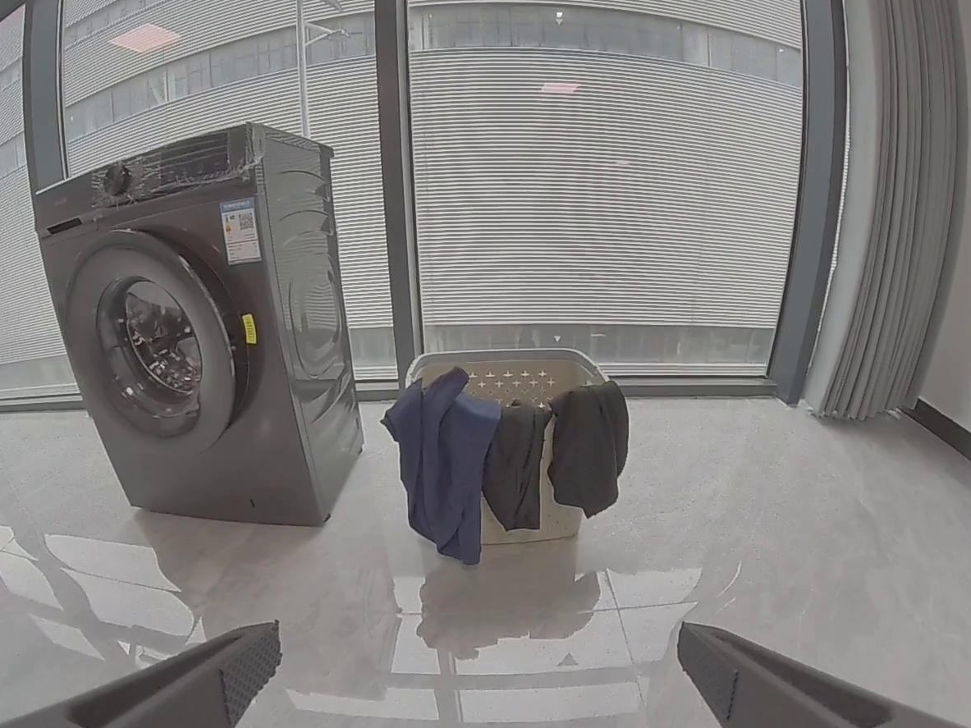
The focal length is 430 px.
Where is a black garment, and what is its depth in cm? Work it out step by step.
Location: (590, 416)
Endpoints: (586, 514), (591, 385)
Size in the image = sqrt((591 - 586)**2 + (514 - 385)**2) = 129 px
Actual size ~ 23.0 cm
Distance = focal length * actual size / size in the image = 430 * 23.0 / 129 = 76.7 cm
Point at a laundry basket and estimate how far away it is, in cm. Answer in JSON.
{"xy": [502, 377], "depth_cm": 96.5}
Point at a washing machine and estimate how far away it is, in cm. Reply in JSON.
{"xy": [190, 258], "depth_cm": 63.6}
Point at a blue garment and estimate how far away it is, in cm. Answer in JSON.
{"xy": [442, 429], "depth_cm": 69.5}
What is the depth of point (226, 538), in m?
0.900
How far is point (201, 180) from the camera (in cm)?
59.1
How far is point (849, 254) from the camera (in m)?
1.089
